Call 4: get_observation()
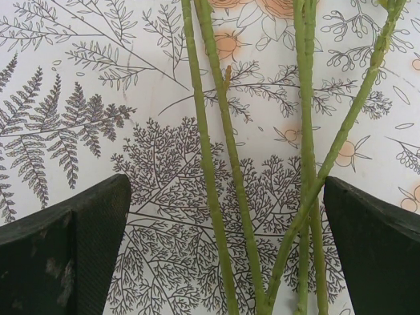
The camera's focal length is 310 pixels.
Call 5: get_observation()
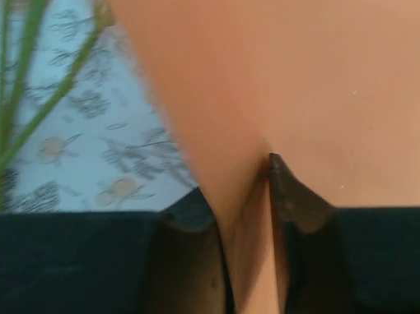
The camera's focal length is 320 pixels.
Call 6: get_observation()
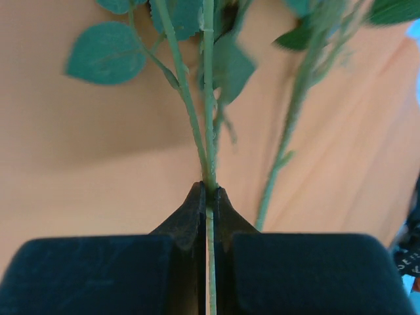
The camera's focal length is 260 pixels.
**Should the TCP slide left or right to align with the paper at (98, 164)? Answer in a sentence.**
Relative to my fingers, the paper at (98, 164) is on my left.

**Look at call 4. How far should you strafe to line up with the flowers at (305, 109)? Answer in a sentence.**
The horizontal offset in the image from the tool tip to the flowers at (305, 109) is 0.044 m right.

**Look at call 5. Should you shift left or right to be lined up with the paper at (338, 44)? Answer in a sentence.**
To bring the tool in line with the paper at (338, 44), nudge it right.

